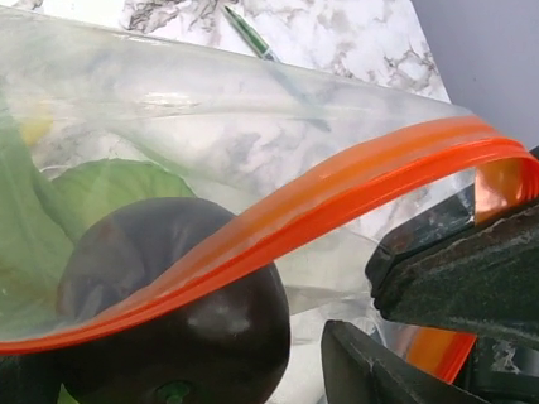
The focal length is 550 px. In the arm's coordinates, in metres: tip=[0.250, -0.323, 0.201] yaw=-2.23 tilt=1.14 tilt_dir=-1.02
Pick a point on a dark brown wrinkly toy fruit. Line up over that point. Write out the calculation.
Dark brown wrinkly toy fruit: at (189, 368)
Where the gripper would land: (193, 332)
Gap right in the image: about -0.019 m
Gap up in the image: about -0.008 m
Image right, in the arm's axes = (cos(yaw), sin(yaw)) = (cos(-2.23), sin(-2.23)) = (-0.612, -0.790)
Image up, in the arm's axes = (-sin(yaw), cos(yaw)) = (0.790, -0.612)
Move = gap right * image right + gap up * image up = -0.019 * (-0.612, -0.790) + (-0.008) * (0.790, -0.612) = (0.005, 0.020) m
New position = tip + move = (0.250, -0.323) + (0.005, 0.020) = (0.255, -0.303) m
Length of the move = sqrt(0.005^2 + 0.020^2) = 0.021 m
Lined up to begin with (within 0.02 m)? 0.021 >= 0.02, so no
